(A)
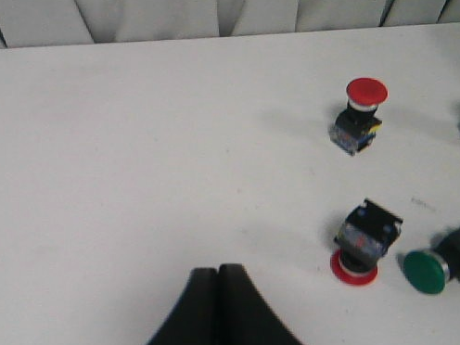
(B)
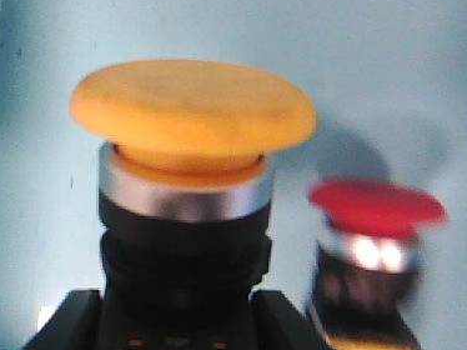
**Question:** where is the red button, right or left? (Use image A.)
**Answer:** right

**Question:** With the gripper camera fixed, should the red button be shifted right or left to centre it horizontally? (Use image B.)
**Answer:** left

